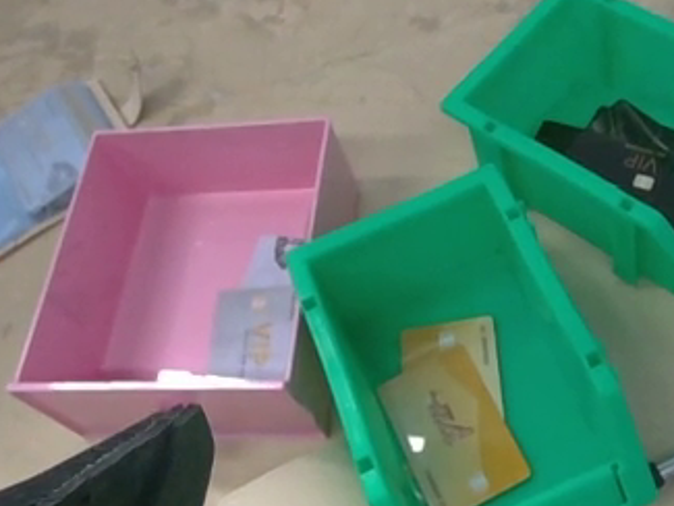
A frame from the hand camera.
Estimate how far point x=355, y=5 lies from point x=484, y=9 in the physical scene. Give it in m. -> ~0.099 m
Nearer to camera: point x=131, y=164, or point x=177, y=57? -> point x=131, y=164
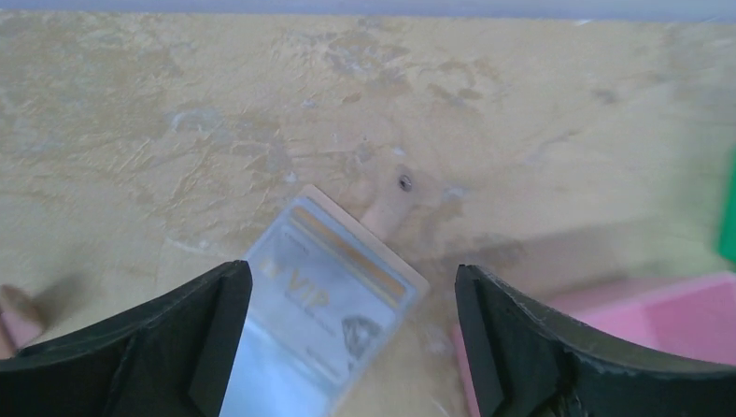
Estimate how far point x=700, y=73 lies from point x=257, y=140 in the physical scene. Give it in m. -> ~0.383 m
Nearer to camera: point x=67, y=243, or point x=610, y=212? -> point x=67, y=243
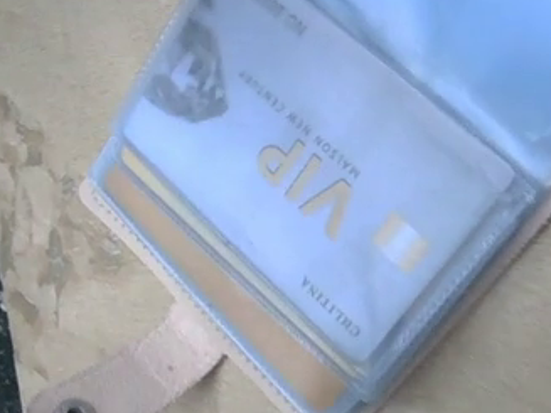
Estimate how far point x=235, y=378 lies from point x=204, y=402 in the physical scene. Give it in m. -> ~0.014 m
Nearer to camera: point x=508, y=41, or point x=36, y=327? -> point x=508, y=41
